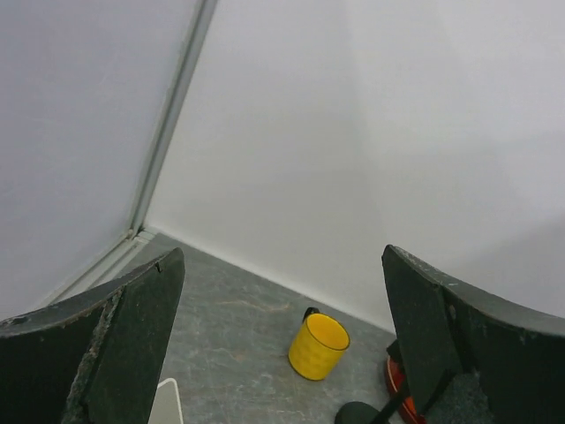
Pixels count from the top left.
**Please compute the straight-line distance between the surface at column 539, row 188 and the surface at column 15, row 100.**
approx. 0.931 m

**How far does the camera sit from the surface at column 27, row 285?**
approx. 0.492 m

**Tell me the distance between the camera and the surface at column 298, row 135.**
approx. 0.748 m

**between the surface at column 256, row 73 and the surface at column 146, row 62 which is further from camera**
the surface at column 256, row 73

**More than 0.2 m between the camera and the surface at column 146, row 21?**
yes

